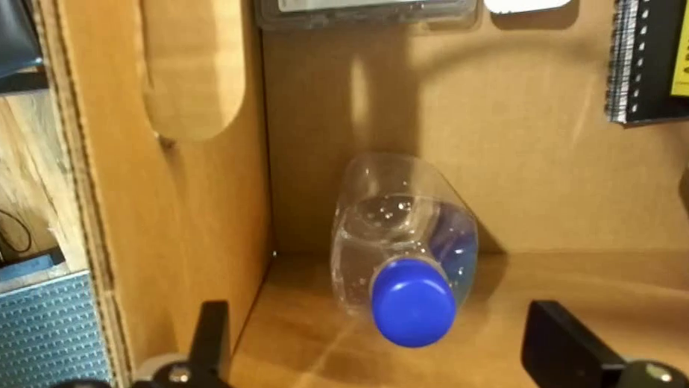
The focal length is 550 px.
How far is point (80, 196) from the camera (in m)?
0.13
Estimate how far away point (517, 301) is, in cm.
29.9
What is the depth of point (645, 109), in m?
0.32
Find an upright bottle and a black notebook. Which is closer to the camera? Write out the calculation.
Upright bottle: at (395, 223), depth ≈ 25.9 cm
Black notebook: at (655, 67), depth ≈ 31.4 cm
Compare the depths: 25.9 < 31.4
Closer to the camera: upright bottle
